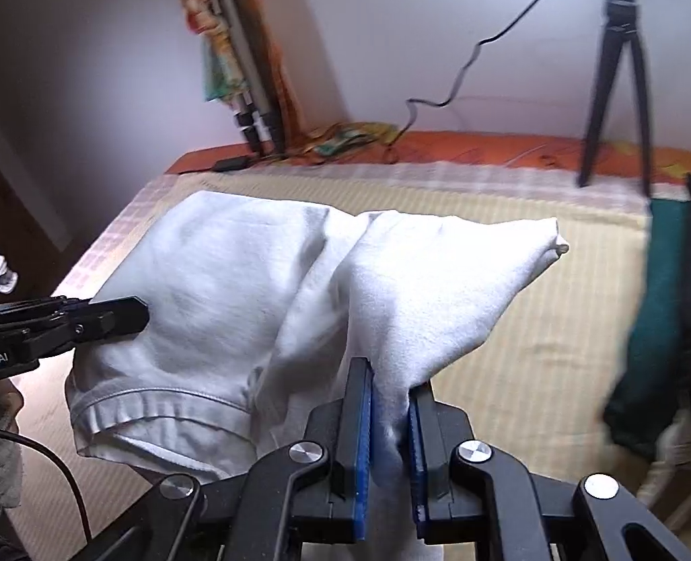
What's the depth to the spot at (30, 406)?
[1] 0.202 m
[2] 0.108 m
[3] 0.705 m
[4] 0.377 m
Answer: [4] 0.377 m
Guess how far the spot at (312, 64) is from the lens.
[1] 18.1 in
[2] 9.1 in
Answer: [1] 18.1 in
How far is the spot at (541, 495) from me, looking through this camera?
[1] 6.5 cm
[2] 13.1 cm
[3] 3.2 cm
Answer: [1] 6.5 cm
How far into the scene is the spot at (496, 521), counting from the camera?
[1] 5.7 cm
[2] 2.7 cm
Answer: [1] 5.7 cm
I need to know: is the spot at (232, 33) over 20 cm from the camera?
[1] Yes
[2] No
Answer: [1] Yes
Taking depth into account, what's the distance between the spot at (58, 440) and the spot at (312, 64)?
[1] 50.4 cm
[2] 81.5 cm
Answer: [1] 50.4 cm
